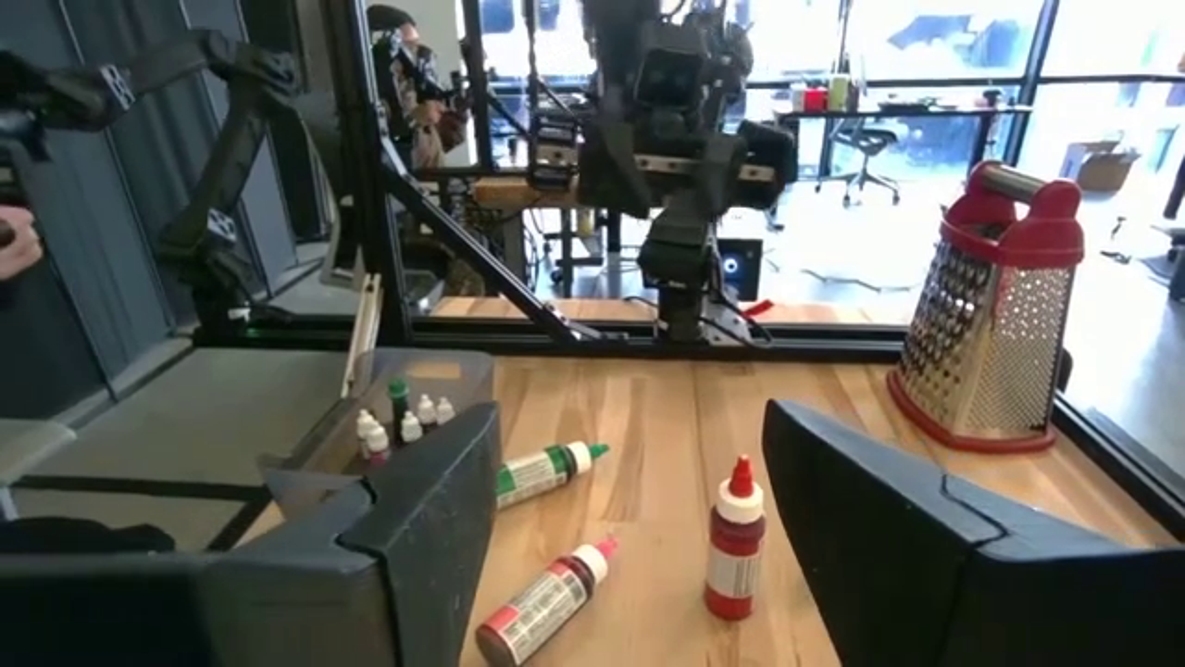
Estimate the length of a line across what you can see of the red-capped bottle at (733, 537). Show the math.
Physical size: about 3.1 cm
Edges: (710, 536), (762, 540)
Size in the image = sqrt((762 - 710)^2 + (540 - 536)^2) = 52 px
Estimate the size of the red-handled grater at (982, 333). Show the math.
Physical size: about 25.6 cm
Edges: (964, 449), (1008, 167)
Size in the image = sqrt((1008 - 964)^2 + (449 - 167)^2) = 285 px
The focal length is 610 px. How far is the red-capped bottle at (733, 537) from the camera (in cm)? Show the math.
Distance = focal length * physical size / size in the image = 610 * 3.1 / 52 = 36.4 cm
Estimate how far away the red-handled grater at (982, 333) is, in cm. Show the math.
Distance = focal length * physical size / size in the image = 610 * 25.6 / 285 = 54.8 cm
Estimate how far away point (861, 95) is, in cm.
367.2
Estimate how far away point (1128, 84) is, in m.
3.516
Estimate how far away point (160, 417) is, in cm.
225.4
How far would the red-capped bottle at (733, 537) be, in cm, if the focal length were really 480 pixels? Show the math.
Distance = focal length * physical size / size in the image = 480 * 3.1 / 52 = 28.6 cm
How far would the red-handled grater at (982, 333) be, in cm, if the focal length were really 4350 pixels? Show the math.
Distance = focal length * physical size / size in the image = 4350 * 25.6 / 285 = 390.7 cm
